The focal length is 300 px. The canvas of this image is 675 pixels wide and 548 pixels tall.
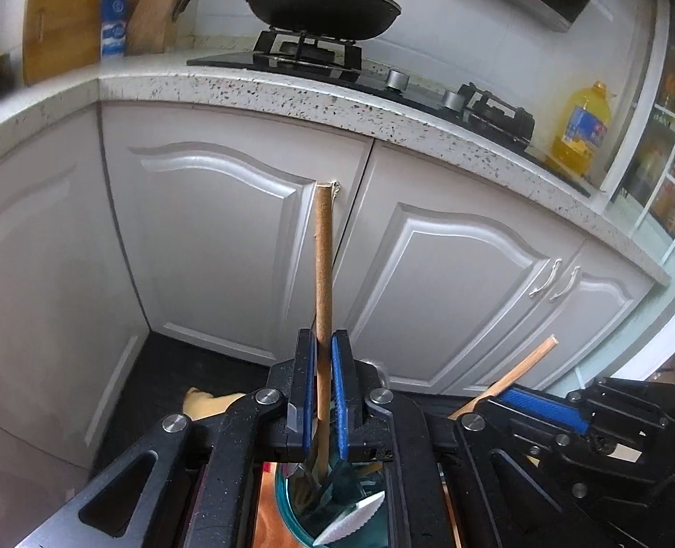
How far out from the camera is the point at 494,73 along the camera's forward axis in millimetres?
670

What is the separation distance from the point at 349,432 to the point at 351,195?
0.380m

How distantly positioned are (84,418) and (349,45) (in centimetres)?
100.2

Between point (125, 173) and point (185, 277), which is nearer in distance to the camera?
point (125, 173)

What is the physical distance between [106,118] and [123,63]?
18.1cm

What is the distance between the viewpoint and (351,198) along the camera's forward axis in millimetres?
421

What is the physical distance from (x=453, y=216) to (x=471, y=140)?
5.19 inches

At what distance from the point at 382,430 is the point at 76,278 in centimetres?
57.5

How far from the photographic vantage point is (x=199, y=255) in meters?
0.523

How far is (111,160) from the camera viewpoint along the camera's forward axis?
38.3cm

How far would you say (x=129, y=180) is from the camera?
0.413 meters

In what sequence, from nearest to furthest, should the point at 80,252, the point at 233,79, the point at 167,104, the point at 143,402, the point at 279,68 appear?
the point at 233,79 < the point at 167,104 < the point at 279,68 < the point at 80,252 < the point at 143,402

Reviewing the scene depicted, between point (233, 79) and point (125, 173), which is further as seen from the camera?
point (125, 173)

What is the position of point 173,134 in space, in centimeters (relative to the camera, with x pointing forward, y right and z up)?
(35.6, -24.0, 20.6)

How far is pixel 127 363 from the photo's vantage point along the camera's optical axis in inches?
24.57

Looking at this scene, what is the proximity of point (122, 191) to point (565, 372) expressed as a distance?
4.618ft

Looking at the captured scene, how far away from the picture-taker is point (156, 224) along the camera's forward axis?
478 mm

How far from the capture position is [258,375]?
0.793 m

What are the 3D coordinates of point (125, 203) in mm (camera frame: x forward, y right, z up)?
(447, -398, 132)

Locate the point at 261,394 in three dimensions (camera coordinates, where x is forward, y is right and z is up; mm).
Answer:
(78, -21, -35)

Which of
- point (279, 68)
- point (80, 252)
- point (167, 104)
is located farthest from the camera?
point (80, 252)

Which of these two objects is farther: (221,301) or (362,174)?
(221,301)

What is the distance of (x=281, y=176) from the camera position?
15.90 inches
